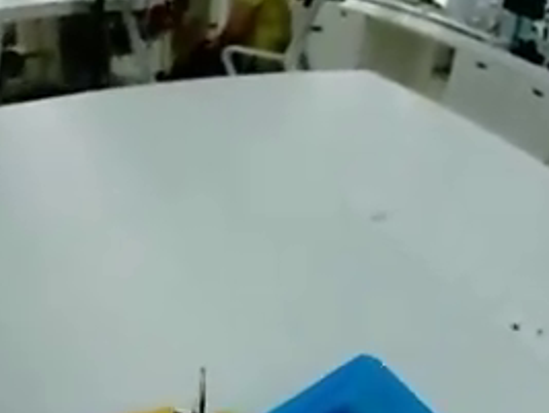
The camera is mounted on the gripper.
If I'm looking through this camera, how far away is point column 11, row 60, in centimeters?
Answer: 175 cm.
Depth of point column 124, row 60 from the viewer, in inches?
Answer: 88 in.
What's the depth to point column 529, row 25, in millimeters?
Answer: 4256 mm.
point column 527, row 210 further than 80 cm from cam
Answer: No.
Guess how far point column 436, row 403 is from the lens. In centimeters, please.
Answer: 29 cm.
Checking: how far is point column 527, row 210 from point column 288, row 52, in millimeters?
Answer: 1547 mm.
